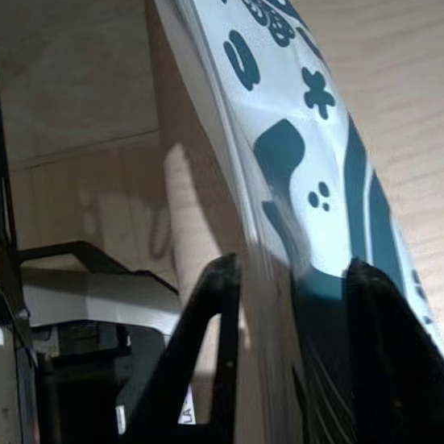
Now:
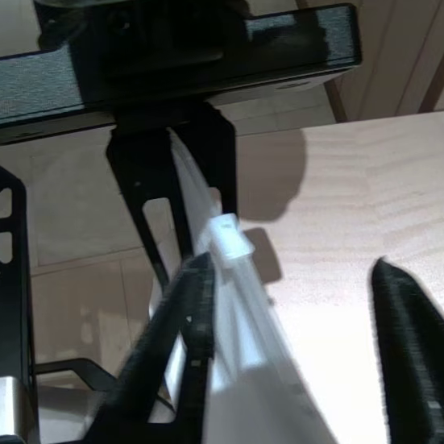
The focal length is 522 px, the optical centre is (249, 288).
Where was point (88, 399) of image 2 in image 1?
[87, 281]
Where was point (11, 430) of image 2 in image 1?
out of view
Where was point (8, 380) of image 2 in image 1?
out of view
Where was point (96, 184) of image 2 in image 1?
[91, 67]
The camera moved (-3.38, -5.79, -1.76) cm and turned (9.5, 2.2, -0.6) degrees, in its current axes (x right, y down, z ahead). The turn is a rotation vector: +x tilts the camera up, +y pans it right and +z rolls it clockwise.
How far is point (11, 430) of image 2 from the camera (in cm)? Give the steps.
Match in image 1: out of view, so can't triangulate
Depth ≈ 44.1 cm
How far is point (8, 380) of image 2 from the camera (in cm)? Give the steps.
Match in image 1: out of view, so can't triangulate
Depth ≈ 45.6 cm
